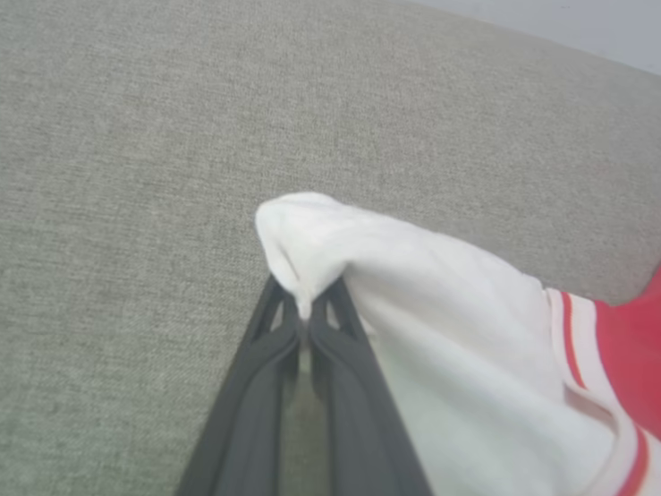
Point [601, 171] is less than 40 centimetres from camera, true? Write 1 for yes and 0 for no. 1
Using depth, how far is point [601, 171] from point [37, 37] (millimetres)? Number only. 299
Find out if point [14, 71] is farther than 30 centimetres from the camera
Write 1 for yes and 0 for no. 0
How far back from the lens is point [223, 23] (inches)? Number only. 9.6
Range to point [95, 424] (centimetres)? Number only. 11.6
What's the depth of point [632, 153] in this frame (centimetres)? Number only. 26.6
